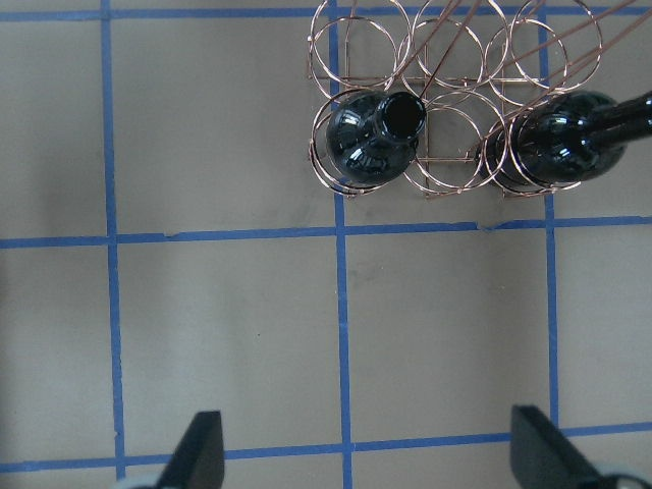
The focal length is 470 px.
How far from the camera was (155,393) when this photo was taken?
512 mm

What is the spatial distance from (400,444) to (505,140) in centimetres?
34.3

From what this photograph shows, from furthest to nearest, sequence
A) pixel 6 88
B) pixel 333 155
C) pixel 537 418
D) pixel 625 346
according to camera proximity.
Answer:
pixel 625 346 → pixel 6 88 → pixel 333 155 → pixel 537 418

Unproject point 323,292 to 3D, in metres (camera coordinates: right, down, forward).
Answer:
(-0.005, 0.053, 0.522)

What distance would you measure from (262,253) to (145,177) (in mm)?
149

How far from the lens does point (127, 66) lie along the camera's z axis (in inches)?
19.86

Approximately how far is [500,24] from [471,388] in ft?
1.346

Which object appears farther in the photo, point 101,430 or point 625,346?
point 625,346

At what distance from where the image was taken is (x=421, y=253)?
0.528 meters

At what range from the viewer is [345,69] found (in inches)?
20.39

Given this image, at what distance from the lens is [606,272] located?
0.542 meters

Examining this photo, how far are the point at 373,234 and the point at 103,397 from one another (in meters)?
0.341

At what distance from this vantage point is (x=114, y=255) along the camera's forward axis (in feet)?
1.665

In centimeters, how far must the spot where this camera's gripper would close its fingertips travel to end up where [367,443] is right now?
40.3

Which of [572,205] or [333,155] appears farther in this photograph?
[572,205]

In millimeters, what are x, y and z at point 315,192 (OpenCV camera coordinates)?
(-14, -58, 520)

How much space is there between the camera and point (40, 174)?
0.501m

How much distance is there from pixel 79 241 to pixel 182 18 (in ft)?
0.863

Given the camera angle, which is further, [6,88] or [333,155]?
[6,88]

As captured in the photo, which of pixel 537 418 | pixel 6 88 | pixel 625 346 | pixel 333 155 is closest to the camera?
pixel 537 418

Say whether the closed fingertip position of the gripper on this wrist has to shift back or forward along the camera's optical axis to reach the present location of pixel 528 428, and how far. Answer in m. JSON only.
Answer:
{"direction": "back", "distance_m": 0.028}

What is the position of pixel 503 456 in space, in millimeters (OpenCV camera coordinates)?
(199, 241, 537)

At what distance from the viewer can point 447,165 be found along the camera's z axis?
0.528m

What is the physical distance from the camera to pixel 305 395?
1.713 ft

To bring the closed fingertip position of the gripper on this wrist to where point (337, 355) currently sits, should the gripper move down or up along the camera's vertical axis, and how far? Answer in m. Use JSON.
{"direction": "down", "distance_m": 0.064}

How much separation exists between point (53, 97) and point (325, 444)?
47.6 centimetres

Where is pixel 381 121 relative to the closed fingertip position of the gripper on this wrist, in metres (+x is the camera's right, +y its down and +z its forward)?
(0.018, -0.127, 0.108)
